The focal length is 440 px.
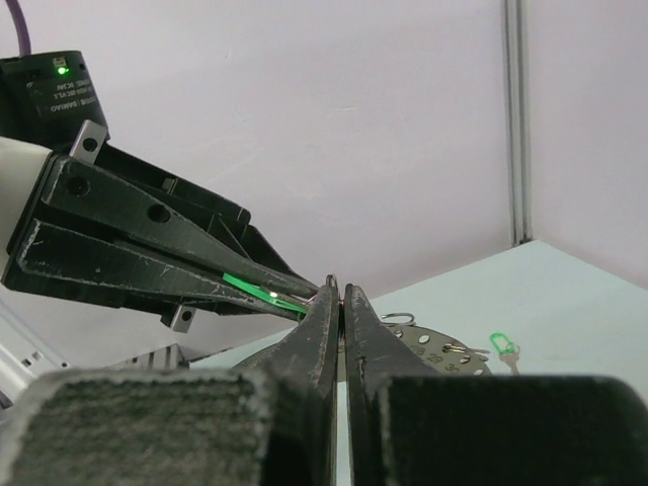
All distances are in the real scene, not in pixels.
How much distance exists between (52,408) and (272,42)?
0.716 metres

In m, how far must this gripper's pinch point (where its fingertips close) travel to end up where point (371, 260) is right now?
0.703

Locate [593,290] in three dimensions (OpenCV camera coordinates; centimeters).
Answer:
(43.1, 7.5, 67.0)

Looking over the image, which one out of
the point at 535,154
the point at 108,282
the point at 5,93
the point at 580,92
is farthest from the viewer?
the point at 535,154

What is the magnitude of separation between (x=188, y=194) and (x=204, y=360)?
0.570 meters

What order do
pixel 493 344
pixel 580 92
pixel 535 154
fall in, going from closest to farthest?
pixel 493 344 < pixel 580 92 < pixel 535 154

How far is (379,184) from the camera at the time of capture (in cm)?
79.9

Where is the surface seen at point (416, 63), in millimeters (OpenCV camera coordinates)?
(160, -309, 741)

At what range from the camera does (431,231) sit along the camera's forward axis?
0.861 m

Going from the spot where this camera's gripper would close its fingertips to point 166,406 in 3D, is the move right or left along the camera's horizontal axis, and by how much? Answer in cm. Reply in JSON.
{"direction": "left", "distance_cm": 1.9}

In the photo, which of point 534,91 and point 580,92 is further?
point 534,91

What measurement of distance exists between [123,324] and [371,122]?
1.820 feet

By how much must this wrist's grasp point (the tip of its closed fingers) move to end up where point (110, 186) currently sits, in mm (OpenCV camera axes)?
(-96, -41, 38)

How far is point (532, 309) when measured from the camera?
2.176 feet

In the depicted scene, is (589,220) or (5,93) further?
(589,220)

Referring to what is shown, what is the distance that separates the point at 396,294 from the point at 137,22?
587 mm

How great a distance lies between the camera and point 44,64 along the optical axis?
24.2 cm

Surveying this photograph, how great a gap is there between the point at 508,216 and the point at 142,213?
2.787 ft

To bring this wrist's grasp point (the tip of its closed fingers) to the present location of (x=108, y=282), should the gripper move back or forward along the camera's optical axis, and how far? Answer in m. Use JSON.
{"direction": "forward", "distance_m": 0.040}

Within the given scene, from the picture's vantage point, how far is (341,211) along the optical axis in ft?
2.615

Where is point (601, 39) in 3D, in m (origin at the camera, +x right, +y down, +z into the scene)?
(0.405, -0.295, 0.609)

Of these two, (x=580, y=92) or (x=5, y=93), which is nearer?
(x=5, y=93)

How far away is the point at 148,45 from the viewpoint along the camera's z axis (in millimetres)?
630

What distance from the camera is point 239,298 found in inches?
7.50

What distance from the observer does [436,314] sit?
2.320 ft

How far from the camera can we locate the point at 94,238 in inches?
7.51

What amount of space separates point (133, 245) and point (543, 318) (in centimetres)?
61.7
